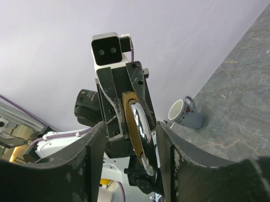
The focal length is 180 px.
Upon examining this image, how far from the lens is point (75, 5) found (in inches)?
22.97

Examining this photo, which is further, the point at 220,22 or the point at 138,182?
the point at 220,22

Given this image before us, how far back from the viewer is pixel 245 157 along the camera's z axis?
35.3 centimetres

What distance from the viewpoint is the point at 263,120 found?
14.06 inches

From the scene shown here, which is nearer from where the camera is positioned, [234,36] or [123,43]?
[123,43]

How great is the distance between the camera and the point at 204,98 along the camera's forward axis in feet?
1.906

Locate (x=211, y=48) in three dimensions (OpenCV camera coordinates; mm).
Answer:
(283, -193, 654)

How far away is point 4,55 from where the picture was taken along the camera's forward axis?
637 millimetres

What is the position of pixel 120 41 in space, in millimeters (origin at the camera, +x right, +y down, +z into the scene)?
(-22, -89, 261)

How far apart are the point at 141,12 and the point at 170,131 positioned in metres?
0.580

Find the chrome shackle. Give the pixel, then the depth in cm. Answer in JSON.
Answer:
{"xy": [143, 127], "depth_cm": 13.7}

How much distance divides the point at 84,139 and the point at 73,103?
65.8 cm

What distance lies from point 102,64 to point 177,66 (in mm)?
464

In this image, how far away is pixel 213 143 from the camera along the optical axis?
1.457ft

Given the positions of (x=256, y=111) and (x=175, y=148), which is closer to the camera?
(x=175, y=148)

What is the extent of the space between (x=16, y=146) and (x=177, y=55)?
697mm

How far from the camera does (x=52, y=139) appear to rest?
16.74 inches

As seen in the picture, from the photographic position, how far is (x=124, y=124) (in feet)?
0.529
